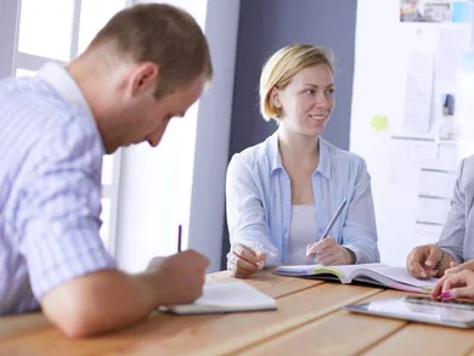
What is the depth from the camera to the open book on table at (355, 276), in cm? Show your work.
Edge pixels: (279, 265), (435, 284)
Real span parallel to the image plane ≈ 36.0 cm
Span in pixels = √((435 − 279)² + (284 − 265)²) = 157 px
Focal length ≈ 810 px
Distance = focal length × real span ÷ span in pixels = 810 × 36.0 ÷ 157 = 185.7 cm
